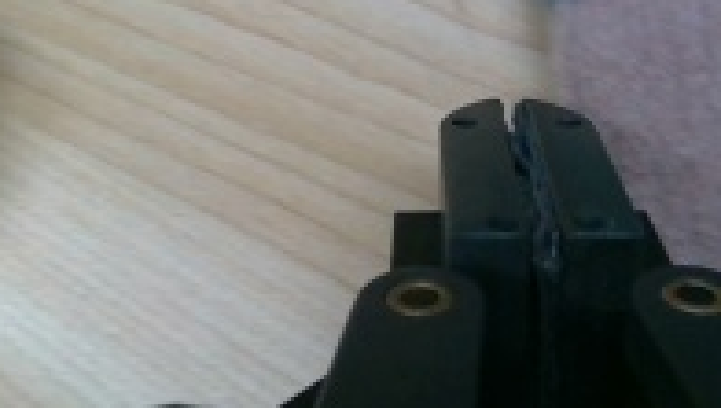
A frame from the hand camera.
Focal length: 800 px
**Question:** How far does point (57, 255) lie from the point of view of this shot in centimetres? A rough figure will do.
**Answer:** It's 13 centimetres away.

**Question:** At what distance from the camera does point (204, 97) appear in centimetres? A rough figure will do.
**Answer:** I'd say 13 centimetres.

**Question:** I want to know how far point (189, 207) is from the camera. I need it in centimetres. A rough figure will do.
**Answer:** It's 13 centimetres away.

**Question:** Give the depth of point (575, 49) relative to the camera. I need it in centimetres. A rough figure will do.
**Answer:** It's about 11 centimetres away.

